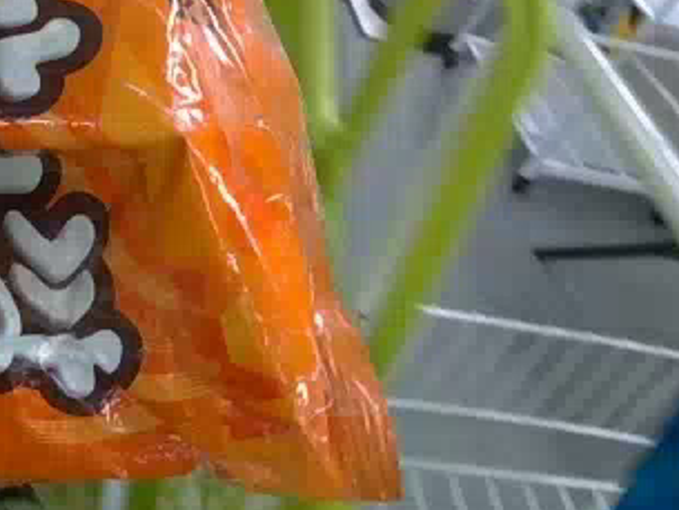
1. How far is the surface at (56, 257) from the surface at (63, 361) (millimetres)? Tell me briefly.
Best guess: 23 mm.
2. What's the depth of the surface at (38, 295) in this frame (millimetres)? Tell me briefly.
Close to 185 mm.
3. Give me the depth of the surface at (90, 248). Report lengths in millimetres. Answer in a sentence.
The depth is 183 mm.
4. What's the length of the vector from the surface at (90, 248) to the surface at (38, 295) (millimetres)? Answer in a sentence.
I'd say 16 mm.
5. What's the depth to the surface at (56, 257) (millimetres)? Tell me briefly.
About 183 mm.
6. how far away is the surface at (14, 319) from the camera in this shot
Report lengths in millimetres. Tell me briefly.
186 mm or so.
